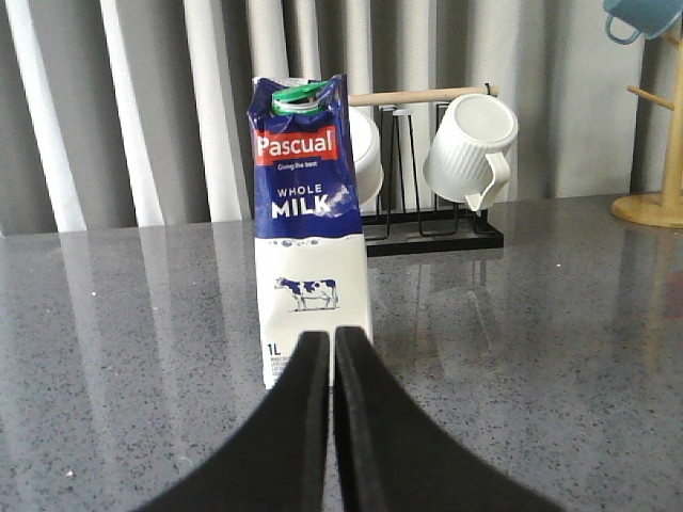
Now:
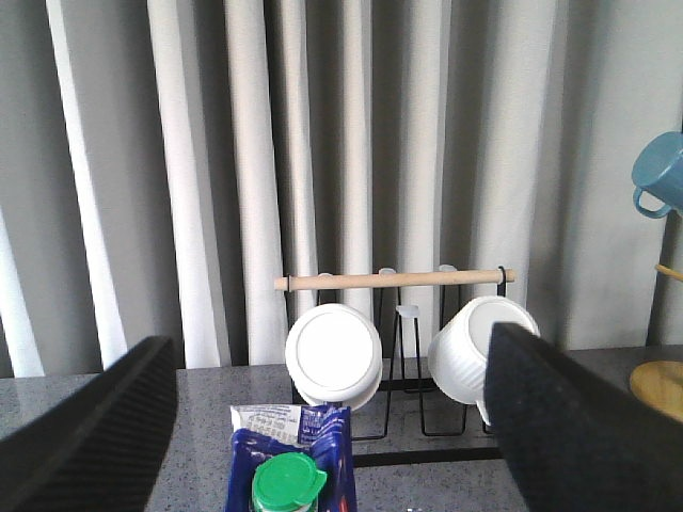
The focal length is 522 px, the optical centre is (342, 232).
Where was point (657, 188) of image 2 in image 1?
[624, 7]
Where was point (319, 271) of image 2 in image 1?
hidden
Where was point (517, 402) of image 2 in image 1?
on the gripper
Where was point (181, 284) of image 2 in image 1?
[204, 139]
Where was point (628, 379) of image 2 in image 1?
[609, 206]
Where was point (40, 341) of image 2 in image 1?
[81, 196]
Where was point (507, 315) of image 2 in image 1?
[491, 108]
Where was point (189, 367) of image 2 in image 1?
[214, 220]
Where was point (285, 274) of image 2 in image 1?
hidden
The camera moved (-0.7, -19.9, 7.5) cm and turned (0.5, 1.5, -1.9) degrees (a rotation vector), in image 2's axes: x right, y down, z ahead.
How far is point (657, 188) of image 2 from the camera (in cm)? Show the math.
In image 1: (624, 7)
Lens distortion: small
With the camera's turn undone = (624, 7) rotated by (-0.5, -1.5, 1.9) degrees = (613, 24)
Disparity in y = 24 - 188 = -164 px
Pixels from centre = 24 - 232 = -208 px
Depth = (focal length * move down - pixels from centre * move ahead) / disparity = (522 * (-19.9) - (-208) * 7.5) / (-164) = (-10387.8 - (-1560)) / (-164) = -8827.8 / (-164) = 53.8 cm
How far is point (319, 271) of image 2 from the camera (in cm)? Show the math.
In image 1: hidden, so can't triangulate
Estimated depth: about 66.8 cm
